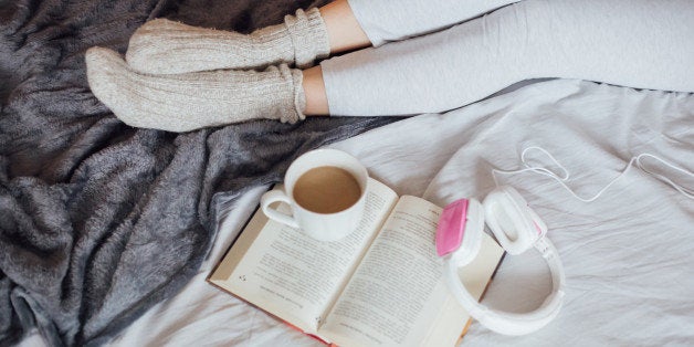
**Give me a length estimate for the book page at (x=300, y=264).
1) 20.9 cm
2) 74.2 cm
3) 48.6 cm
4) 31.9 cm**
1)

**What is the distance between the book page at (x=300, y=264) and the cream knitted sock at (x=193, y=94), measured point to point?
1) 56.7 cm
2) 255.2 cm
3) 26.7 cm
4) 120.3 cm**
3)

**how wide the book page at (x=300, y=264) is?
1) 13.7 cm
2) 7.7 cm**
1)

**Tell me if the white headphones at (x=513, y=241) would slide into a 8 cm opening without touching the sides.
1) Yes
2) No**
2)

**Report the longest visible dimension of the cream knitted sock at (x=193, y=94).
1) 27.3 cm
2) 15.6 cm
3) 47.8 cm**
1)

